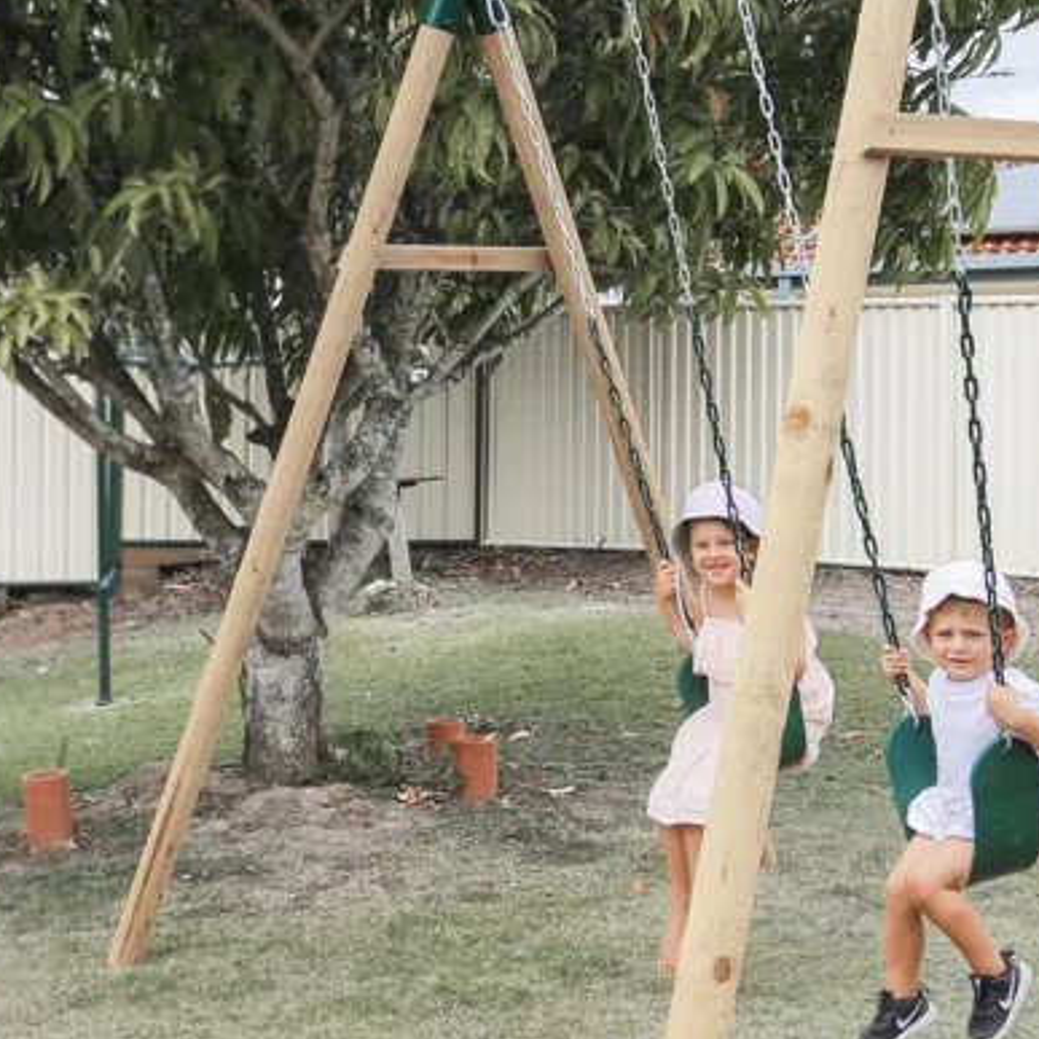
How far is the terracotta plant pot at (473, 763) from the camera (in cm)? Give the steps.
Endpoints: (476, 732), (476, 801)
Physical span ~ 22.8 cm
Span in pixels = 801 - 732 = 69 px
Focal length ~ 1730 px
Depth = focal length * physical span / span in pixels = 1730 * 22.8 / 69 = 571.7 cm
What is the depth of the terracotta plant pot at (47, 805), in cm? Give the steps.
Endpoints: (43, 769), (51, 851)
Physical span ~ 25.1 cm
Span in pixels = sqrt((51 - 43)**2 + (851 - 769)**2) = 82 px
Depth = focal length * physical span / span in pixels = 1730 * 25.1 / 82 = 529.5 cm
